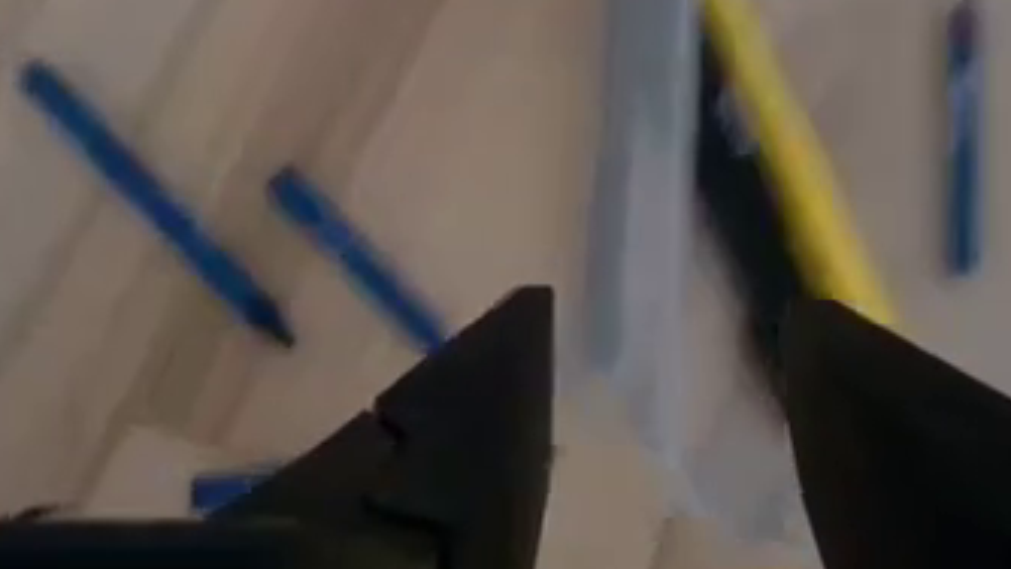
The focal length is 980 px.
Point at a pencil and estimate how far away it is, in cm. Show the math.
Pixel: (222, 273)
Endpoints: (25, 69), (289, 344)
Size in pixels = √((289 − 25)² + (344 − 69)²) = 381 px
Real size ≈ 8.9 cm
Depth = focal length × real size / size in pixels = 980 × 8.9 / 381 = 22.9 cm
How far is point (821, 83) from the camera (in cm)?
30.0
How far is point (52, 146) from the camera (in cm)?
22.9
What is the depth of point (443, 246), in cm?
25.6
